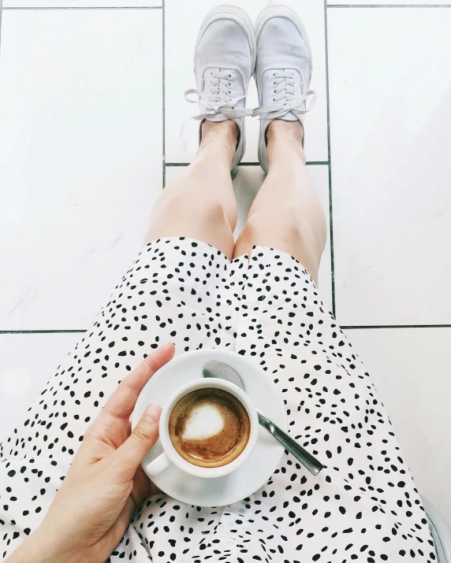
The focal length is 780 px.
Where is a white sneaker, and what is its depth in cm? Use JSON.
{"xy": [224, 69], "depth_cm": 100.3}
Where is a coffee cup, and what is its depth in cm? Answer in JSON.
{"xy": [206, 429], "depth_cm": 68.4}
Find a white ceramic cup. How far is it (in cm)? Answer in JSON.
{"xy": [173, 452], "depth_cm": 64.7}
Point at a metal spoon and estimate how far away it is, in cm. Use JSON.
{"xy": [265, 421], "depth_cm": 67.2}
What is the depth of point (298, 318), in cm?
75.7
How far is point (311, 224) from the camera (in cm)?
87.3
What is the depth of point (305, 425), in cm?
70.7
